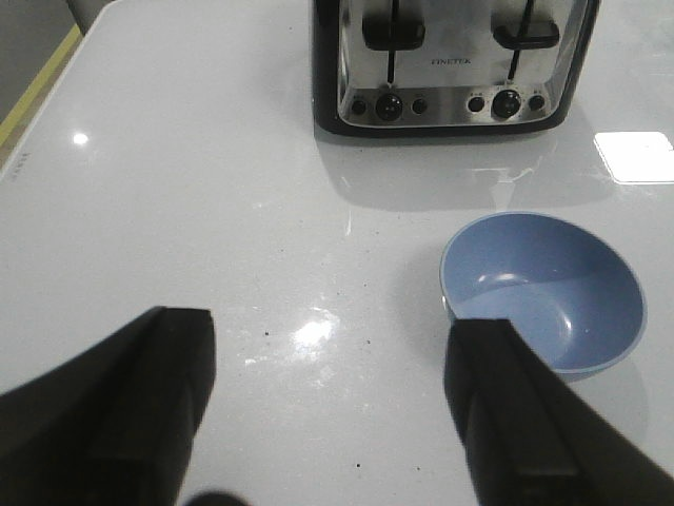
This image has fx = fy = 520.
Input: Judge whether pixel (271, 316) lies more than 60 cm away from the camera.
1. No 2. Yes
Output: 1.
